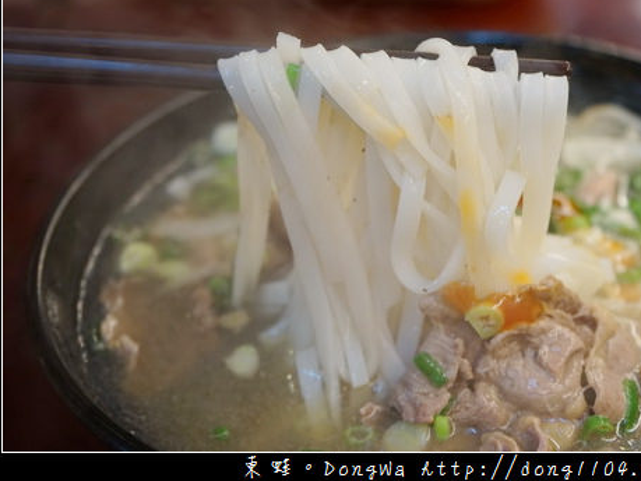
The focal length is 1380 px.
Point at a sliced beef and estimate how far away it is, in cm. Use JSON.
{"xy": [148, 332], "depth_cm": 34.0}
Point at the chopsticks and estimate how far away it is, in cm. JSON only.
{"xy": [154, 58], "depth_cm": 32.5}
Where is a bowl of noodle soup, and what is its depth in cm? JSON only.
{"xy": [443, 262], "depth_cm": 31.8}
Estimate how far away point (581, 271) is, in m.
0.327
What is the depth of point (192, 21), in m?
0.481
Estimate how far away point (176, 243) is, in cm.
36.6
